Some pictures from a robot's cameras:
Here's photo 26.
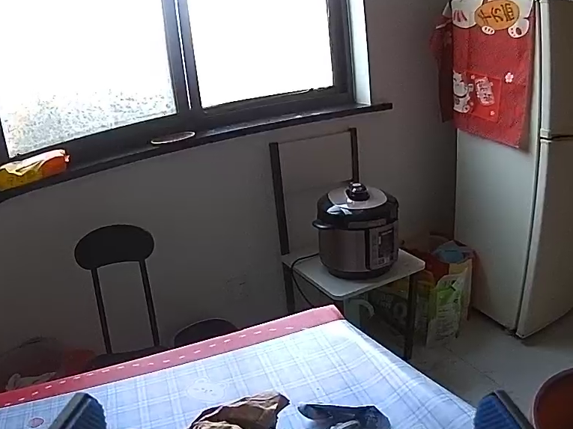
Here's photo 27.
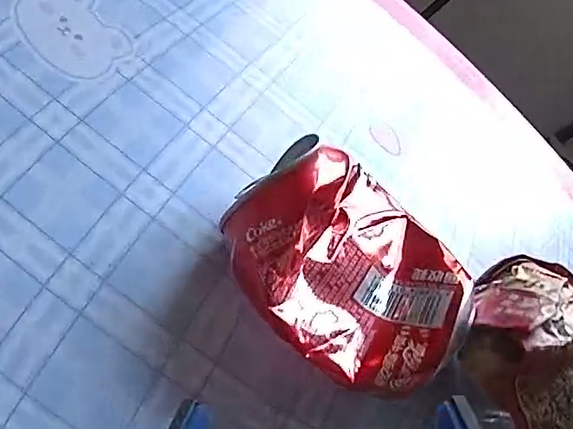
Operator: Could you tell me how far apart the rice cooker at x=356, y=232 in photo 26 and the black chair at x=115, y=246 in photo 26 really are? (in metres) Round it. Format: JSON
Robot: {"value_m": 0.7}
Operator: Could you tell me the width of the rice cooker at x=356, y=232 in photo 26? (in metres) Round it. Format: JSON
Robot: {"value_m": 0.3}
